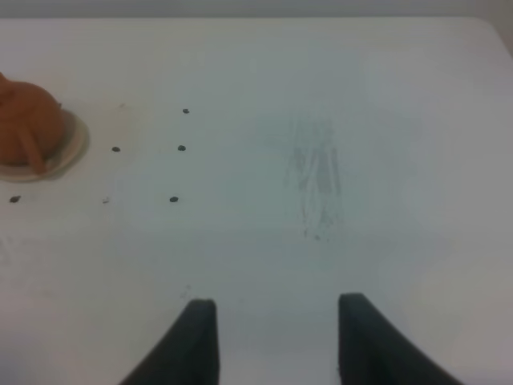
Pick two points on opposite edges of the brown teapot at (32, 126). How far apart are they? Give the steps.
True size ≈ 8.3 cm
Edges: (32, 84), (32, 169)
Apparent size = 169 - 84 = 85 px
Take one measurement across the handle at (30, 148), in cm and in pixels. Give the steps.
True size ≈ 4.9 cm
Edges: (22, 126), (41, 173)
Apparent size = √((41 - 22)² + (173 - 126)²) = 51 px
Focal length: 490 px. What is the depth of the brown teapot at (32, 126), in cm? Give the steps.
Depth = focal length × true size / apparent size = 490 × 8.3 / 85 = 47.8 cm
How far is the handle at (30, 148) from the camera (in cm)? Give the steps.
Depth = focal length × true size / apparent size = 490 × 4.9 / 51 = 47.1 cm
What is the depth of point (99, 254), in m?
0.43
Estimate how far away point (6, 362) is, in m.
0.37
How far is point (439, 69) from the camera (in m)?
0.62
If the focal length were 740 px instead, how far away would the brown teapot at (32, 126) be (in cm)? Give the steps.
Depth = focal length × true size / apparent size = 740 × 8.3 / 85 = 72.3 cm
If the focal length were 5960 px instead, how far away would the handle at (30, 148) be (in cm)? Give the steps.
Depth = focal length × true size / apparent size = 5960 × 4.9 / 51 = 572.6 cm
